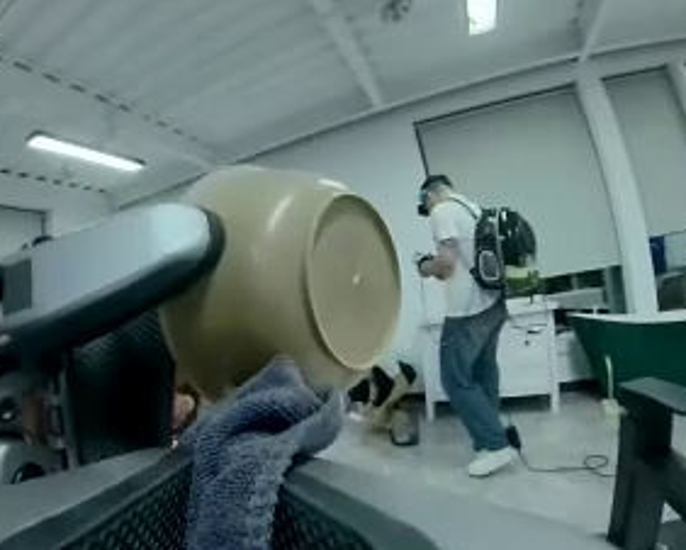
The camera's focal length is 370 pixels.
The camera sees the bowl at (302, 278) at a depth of 0.12 m.
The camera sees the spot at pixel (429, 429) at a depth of 2.77 m.
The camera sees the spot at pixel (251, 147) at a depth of 3.76 m.
